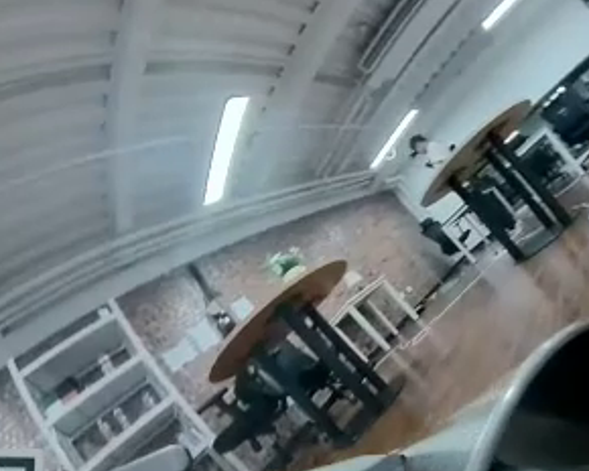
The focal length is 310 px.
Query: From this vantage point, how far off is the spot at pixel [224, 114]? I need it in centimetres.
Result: 267.4 centimetres.
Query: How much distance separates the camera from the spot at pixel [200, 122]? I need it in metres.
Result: 3.399 metres.
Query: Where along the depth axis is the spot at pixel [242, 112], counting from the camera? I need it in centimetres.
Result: 276.7 centimetres.
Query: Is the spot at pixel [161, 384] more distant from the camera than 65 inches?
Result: Yes.
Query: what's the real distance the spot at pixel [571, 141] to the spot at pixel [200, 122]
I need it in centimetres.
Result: 434.3 centimetres.
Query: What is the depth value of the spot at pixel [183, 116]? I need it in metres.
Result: 3.209 metres.
